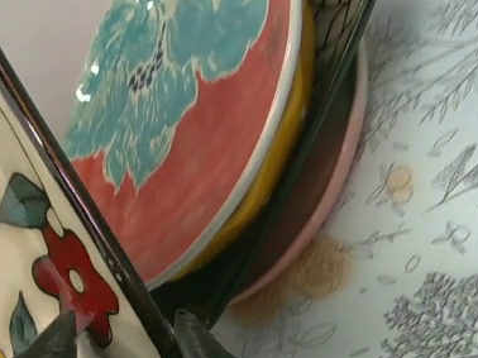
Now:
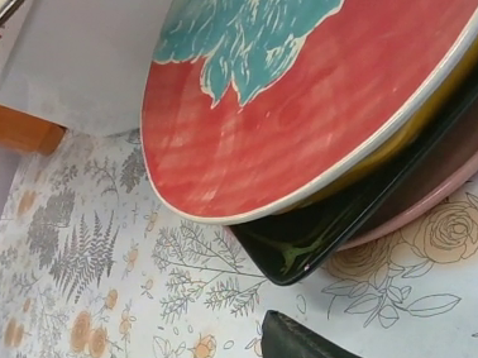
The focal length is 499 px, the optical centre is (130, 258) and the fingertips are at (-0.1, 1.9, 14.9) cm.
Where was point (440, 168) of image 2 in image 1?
[298, 219]
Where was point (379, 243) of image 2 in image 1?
[271, 289]
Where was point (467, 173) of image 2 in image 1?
[318, 220]
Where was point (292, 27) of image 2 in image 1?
[165, 119]
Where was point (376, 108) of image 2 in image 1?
[228, 181]
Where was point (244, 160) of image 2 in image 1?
[144, 236]
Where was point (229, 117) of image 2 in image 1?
[129, 200]
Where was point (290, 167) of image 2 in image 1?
[177, 237]
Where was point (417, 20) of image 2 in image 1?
[247, 107]
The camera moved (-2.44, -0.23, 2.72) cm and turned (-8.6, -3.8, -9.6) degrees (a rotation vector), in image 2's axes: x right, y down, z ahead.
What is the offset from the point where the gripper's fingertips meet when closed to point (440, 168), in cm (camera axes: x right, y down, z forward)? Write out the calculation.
Match in image 1: (298, 219)
Lens distortion: small
With the camera's turn undone = (298, 219) rotated by (8.6, 3.8, 9.6) degrees = (350, 174)
Disparity in x = 350 − 440 = -90 px
Pixels from centre = 350 − 130 = 220 px
Depth = (focal length × move right − pixels from centre × move ahead) / disparity = (499 × (-2.44) − 220 × 2.72) / (-90) = (-1217.56 − 598.4) / (-90) = -1815.96 / (-90) = 20.2 cm
Right of the camera ≈ 12.7 cm
Down from the camera ≈ -3.7 cm
From the fingertips = (right, down, depth) − fingertips = (12.7, -3.7, 20.2) − (-0.1, 1.9, 14.9) = (12.8, -5.6, 5.3) cm
Between the fingers? no
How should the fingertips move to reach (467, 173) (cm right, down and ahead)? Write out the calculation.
Match in image 1: (318, 220)
Lens distortion: small
With the camera's turn undone = (318, 220) rotated by (8.6, 3.8, 9.6) degrees = (371, 178)
Disparity in x = 371 − 467 = -96 px
Pixels from centre = 371 − 130 = 241 px
Depth = (focal length × move right − pixels from centre × move ahead) / disparity = (499 × (-2.44) − 241 × 2.72) / (-96) = (-1217.56 − 655.52) / (-96) = -1873.08 / (-96) = 19.5 cm
Right of the camera ≈ 13.3 cm
Down from the camera ≈ -3.4 cm
From the fingertips = (right, down, depth) − fingertips = (13.3, -3.4, 19.5) − (-0.1, 1.9, 14.9) = (13.4, -5.3, 4.6) cm
Between the fingers? no
